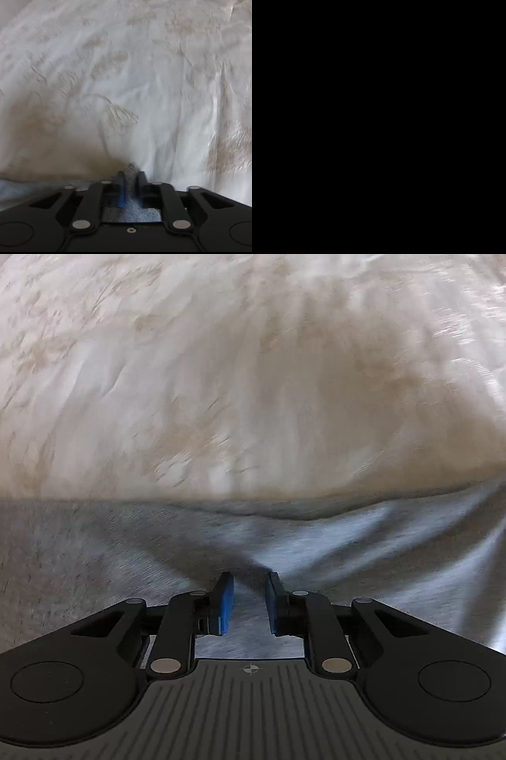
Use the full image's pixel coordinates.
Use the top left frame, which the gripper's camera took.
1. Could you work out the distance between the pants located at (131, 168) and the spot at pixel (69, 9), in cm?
50.7 cm
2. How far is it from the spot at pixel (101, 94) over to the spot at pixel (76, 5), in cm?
39.2 cm
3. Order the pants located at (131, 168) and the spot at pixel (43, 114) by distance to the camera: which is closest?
The pants located at (131, 168)
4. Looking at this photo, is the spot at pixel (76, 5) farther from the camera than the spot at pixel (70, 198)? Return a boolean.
True
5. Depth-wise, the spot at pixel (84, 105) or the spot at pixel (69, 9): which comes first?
The spot at pixel (84, 105)
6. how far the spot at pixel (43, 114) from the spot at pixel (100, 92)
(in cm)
9.6 cm
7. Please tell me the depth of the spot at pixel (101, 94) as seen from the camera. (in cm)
21.8 cm
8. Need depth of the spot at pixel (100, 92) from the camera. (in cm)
22.0 cm
